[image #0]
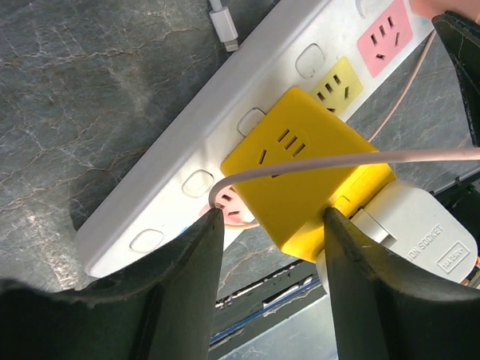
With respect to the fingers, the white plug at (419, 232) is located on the right.
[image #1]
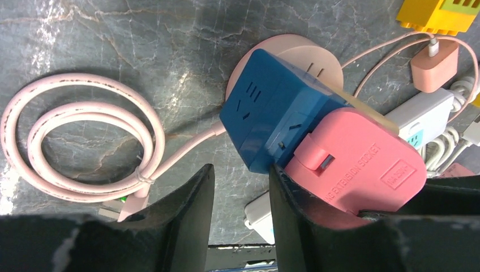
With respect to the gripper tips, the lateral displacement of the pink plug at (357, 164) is 61 mm right.
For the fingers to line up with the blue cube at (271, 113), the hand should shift 17 mm right.
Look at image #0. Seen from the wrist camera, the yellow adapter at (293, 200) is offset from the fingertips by 9 mm right.
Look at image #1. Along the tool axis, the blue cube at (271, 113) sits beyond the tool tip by 13 mm.
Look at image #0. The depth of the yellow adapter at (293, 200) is 148 mm.
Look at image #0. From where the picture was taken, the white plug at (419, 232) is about 152 mm away.
